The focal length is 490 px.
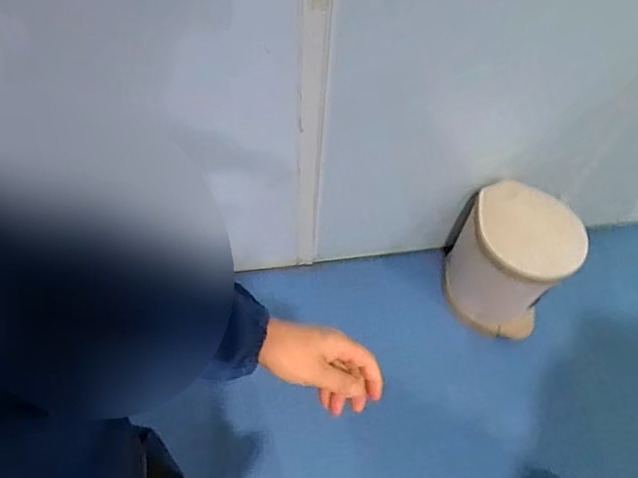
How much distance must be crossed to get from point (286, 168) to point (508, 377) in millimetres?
858

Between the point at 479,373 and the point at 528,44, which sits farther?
the point at 479,373

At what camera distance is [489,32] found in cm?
107.4

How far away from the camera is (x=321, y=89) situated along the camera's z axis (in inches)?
39.95

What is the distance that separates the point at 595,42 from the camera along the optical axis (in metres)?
1.105

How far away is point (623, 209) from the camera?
1.616m

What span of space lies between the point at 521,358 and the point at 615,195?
0.599 meters

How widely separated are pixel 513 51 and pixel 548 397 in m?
0.916

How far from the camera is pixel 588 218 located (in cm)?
162.8

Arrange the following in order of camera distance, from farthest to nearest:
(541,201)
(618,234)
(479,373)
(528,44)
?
(618,234) → (479,373) → (541,201) → (528,44)

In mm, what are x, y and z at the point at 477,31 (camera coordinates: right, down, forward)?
(340, -448, 1076)

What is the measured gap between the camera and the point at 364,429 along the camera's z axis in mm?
1330

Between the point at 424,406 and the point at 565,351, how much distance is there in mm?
450

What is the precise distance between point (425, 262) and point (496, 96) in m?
0.571

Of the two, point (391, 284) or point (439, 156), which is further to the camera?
point (391, 284)

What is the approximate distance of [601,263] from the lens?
1.581m

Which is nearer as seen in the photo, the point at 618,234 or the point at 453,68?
the point at 453,68

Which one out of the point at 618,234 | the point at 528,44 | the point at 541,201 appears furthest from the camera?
the point at 618,234

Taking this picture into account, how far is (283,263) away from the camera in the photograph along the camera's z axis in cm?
152.5

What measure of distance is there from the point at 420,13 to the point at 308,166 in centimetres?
41.8

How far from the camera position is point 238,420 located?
1.259 meters

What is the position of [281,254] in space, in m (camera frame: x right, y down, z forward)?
(-0.113, 0.046, 1.485)

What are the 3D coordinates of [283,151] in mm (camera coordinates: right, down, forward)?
(-83, -208, 1170)
